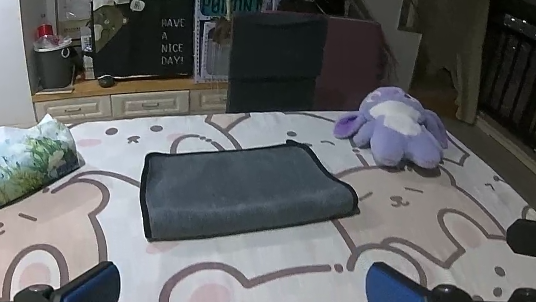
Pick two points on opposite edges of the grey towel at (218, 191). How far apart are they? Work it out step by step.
True span ≈ 30.4 cm
Endpoints: (139, 199), (341, 180)
Span in pixels = sqrt((341 - 139)^2 + (199 - 180)^2) = 203 px
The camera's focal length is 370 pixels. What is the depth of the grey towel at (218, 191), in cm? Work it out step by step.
Depth = focal length * true span / span in pixels = 370 * 30.4 / 203 = 55.4 cm
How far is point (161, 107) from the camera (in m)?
2.25
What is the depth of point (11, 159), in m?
0.48
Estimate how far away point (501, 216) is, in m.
0.55
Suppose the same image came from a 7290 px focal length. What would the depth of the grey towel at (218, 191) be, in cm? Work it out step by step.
Depth = focal length * true span / span in pixels = 7290 * 30.4 / 203 = 1091.7 cm
